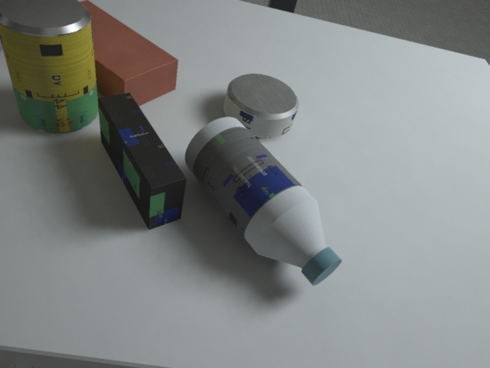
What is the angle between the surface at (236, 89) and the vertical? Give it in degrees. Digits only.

90

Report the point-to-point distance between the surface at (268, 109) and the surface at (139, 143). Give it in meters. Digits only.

0.161

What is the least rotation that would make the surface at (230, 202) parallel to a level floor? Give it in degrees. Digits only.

79

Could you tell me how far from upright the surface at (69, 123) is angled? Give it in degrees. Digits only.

0

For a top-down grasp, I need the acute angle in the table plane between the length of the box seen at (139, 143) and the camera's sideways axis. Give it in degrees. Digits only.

57

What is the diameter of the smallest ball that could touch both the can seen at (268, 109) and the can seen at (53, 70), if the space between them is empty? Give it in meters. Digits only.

0.138

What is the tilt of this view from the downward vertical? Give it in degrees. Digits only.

44

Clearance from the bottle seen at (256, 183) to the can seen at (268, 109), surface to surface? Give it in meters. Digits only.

0.042

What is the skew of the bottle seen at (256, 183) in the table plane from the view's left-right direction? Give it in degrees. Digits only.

53

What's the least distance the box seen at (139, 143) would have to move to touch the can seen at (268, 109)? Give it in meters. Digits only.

0.110

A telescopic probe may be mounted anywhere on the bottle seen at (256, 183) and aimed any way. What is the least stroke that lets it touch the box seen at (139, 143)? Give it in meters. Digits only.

0.022

